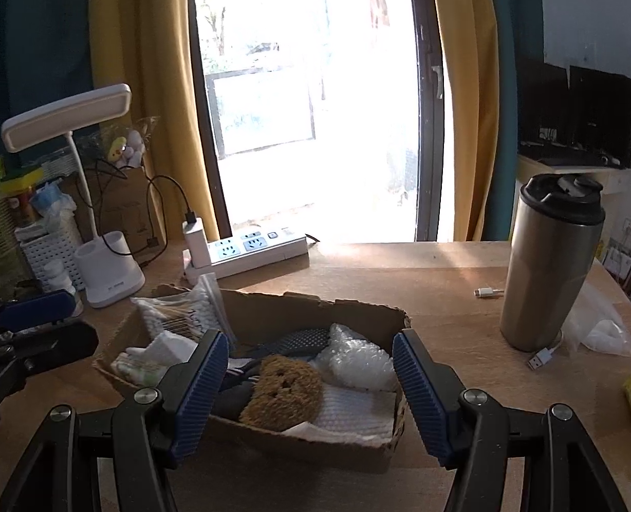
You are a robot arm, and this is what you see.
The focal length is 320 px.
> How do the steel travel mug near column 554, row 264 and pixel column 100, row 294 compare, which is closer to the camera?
The steel travel mug near column 554, row 264
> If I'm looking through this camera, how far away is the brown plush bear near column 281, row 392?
8.5 inches
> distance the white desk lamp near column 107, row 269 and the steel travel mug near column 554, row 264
22.2 inches
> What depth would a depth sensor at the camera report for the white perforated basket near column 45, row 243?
14.5 inches
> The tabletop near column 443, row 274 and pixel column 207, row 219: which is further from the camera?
Pixel column 207, row 219
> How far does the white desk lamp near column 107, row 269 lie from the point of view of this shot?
16.5 inches
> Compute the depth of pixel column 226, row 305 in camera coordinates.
11.9 inches
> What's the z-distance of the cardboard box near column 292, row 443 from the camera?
6.8 inches
